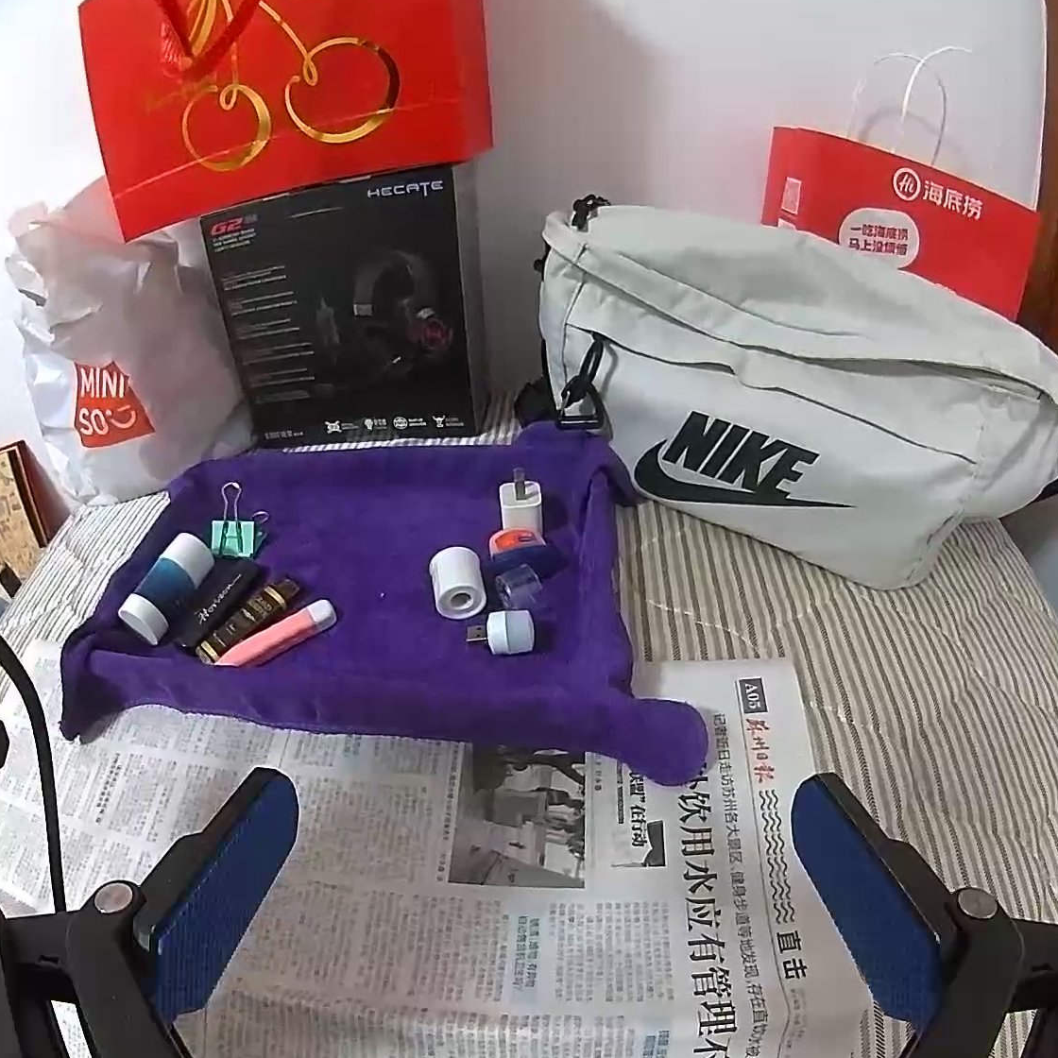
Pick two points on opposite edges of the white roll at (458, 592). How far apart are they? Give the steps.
True size ≈ 4.2 cm
Edge pixels: (450, 547), (464, 619)
Size in the image = √((464 - 450)² + (619 - 547)²) = 73 px
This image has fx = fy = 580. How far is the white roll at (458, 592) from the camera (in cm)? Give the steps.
Distance from the camera = focal length · true size / size in the image = 580 · 4.2 / 73 = 33.4 cm
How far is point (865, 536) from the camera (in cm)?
31.9
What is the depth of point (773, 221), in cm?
35.9
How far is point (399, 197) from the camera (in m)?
0.324
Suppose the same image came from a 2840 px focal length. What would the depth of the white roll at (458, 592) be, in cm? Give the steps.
Distance from the camera = focal length · true size / size in the image = 2840 · 4.2 / 73 = 163.4 cm
